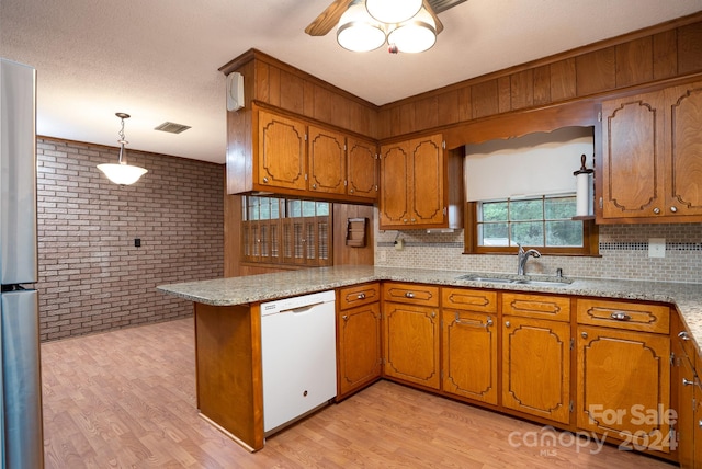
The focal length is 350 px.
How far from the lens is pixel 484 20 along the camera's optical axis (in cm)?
208

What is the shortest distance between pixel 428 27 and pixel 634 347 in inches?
78.9

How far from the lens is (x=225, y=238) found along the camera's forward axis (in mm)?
6055

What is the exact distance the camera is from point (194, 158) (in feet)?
18.2

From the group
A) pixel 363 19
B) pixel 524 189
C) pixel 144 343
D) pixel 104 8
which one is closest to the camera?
pixel 363 19

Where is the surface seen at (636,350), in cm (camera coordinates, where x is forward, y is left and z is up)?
(193, -157, -63)

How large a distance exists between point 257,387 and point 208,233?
4301 millimetres

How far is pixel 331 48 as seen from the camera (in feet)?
7.81

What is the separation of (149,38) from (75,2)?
0.40 meters

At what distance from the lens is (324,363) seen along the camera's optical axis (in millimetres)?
2465

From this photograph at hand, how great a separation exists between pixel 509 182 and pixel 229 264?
15.3 feet

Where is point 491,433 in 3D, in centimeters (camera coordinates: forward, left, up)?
(220, -88, -125)

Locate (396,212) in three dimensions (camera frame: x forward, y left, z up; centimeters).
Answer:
(329, -43, 21)

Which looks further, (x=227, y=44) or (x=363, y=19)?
(x=227, y=44)

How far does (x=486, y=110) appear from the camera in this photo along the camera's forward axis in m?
2.81

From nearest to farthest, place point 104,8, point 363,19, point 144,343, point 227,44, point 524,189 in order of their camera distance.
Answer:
1. point 363,19
2. point 104,8
3. point 227,44
4. point 524,189
5. point 144,343

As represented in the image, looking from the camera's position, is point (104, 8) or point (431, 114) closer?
point (104, 8)

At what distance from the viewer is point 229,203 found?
6.02 m

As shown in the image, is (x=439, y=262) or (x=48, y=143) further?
(x=48, y=143)

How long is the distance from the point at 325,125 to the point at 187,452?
98.4 inches

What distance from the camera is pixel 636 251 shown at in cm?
238

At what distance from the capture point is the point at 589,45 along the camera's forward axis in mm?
2330

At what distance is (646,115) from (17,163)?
9.74 ft
